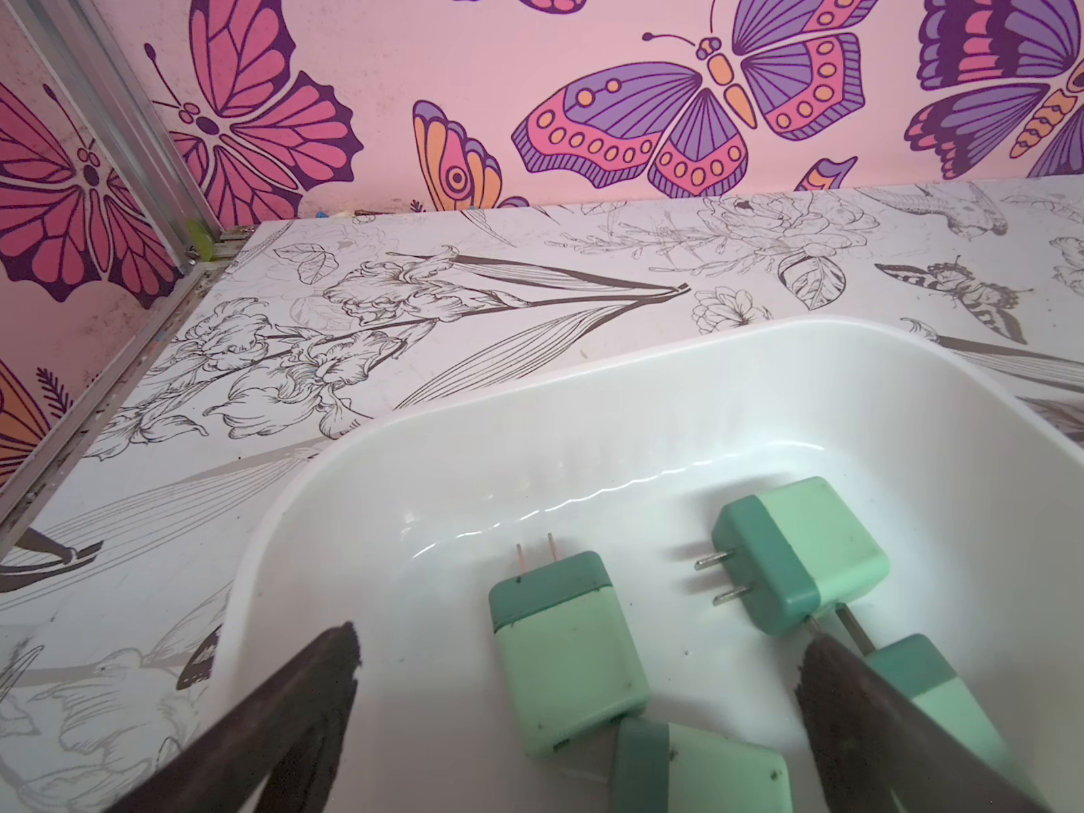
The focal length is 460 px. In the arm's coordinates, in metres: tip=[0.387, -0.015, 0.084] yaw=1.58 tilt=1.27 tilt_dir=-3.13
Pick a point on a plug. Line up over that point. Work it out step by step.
Plug: at (576, 679)
Where the gripper would land: (583, 723)
Offset right in the picture ≈ -0.002 m
Offset up in the picture ≈ 0.011 m
Picture right, in the arm's axes = (cos(yaw), sin(yaw)) = (cos(1.58), sin(1.58)) = (-0.009, 1.000)
Picture up, in the arm's axes = (-sin(yaw), cos(yaw)) = (-1.000, -0.009)
Move = offset right × picture right + offset up × picture up = -0.002 × (-0.009, 1.000) + 0.011 × (-1.000, -0.009) = (-0.011, -0.002) m
Goal = tip + move = (0.387, -0.015) + (-0.011, -0.002) = (0.376, -0.017) m
Length of the move = √((-0.011)² + (-0.002)²) = 0.011 m
Lined up to begin with (within 0.02 m)? 0.011 < 0.02, so yes
